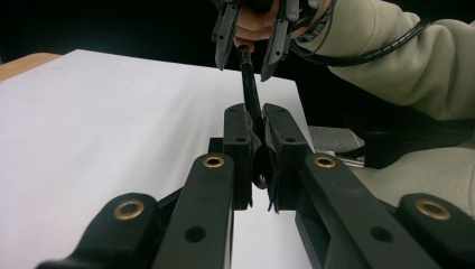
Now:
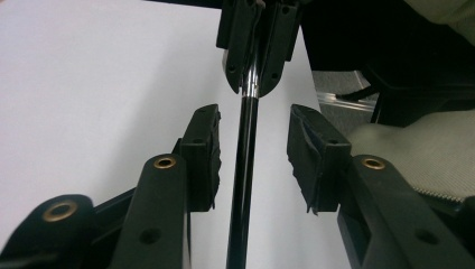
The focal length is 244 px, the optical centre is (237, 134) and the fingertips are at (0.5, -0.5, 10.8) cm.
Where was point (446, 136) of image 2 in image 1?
[420, 169]
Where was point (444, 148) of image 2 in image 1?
[419, 178]
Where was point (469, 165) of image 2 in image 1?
[440, 188]
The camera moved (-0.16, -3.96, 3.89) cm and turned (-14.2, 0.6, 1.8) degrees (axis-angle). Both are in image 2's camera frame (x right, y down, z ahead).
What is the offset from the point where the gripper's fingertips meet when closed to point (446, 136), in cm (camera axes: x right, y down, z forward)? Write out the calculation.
Same point in image 1: (420, 169)
Lens distortion: small
Corrected for the turn = (420, 169) rotated by (14.2, -0.6, -1.8) degrees = (416, 102)
Disparity in y = 102 − 136 = -34 px
Pixels from centre = 102 − 134 = -32 px
Depth = (focal length × move down − pixels from centre × move ahead) ÷ disparity = (244 × (-3.96) − (-32) × 3.89) ÷ (-34) = (-966.24 − (-124.48)) ÷ (-34) = -841.76 ÷ (-34) = 24.8 cm
Right of the camera ≈ 21.5 cm
Down from the camera ≈ 0.2 cm
Offset = (right, down, depth) − fingertips = (21.5, 0.2, 24.8) − (0.5, -0.5, 10.8) = (21.0, 0.7, 14.0) cm
Between the fingers? no
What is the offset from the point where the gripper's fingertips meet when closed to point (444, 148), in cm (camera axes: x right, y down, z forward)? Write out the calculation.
Same point in image 1: (419, 178)
Lens distortion: small
Corrected for the turn = (419, 178) rotated by (14.2, -0.6, -1.8) degrees = (413, 111)
Disparity in y = 111 − 148 = -37 px
Pixels from centre = 111 − 134 = -23 px
Depth = (focal length × move down − pixels from centre × move ahead) ÷ disparity = (244 × (-3.96) − (-23) × 3.89) ÷ (-37) = (-966.24 − (-89.47)) ÷ (-37) = -876.77 ÷ (-37) = 23.7 cm
Right of the camera ≈ 20.3 cm
Down from the camera ≈ 1.4 cm
Offset = (right, down, depth) − fingertips = (20.3, 1.4, 23.7) − (0.5, -0.5, 10.8) = (19.8, 1.9, 12.9) cm
Between the fingers? no
